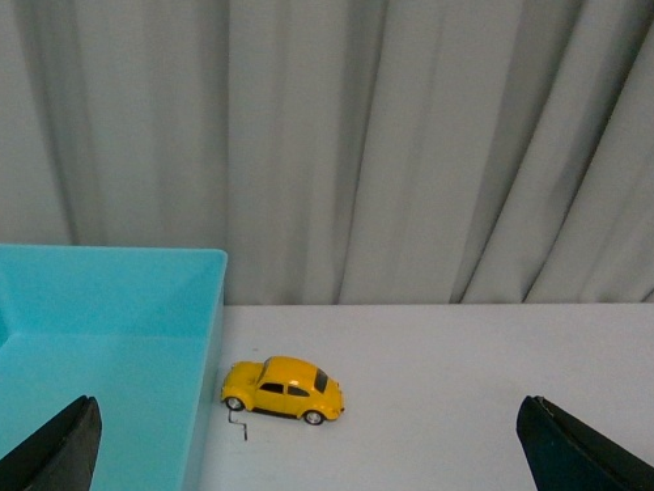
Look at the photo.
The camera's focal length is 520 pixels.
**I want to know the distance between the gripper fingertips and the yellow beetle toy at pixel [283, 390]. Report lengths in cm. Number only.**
34

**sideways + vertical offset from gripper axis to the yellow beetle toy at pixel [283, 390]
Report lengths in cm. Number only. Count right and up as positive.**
2, -22

